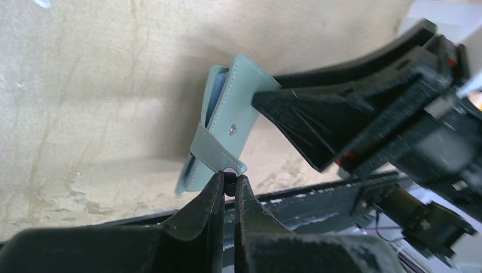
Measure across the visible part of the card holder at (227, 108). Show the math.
Physical size ≈ 10.5 cm
Opposite edges: (198, 191), (252, 61)
Size in pixels = √((252 − 198)² + (191 − 61)²) = 141 px
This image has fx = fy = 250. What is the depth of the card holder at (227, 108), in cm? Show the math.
Depth = focal length × physical size ÷ size in pixels = 250 × 10.5 ÷ 141 = 18.6 cm
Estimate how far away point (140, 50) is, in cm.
16.3
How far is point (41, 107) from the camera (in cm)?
15.2
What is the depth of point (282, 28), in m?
0.206
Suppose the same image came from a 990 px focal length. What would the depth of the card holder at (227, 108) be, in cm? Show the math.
Depth = focal length × physical size ÷ size in pixels = 990 × 10.5 ÷ 141 = 73.7 cm
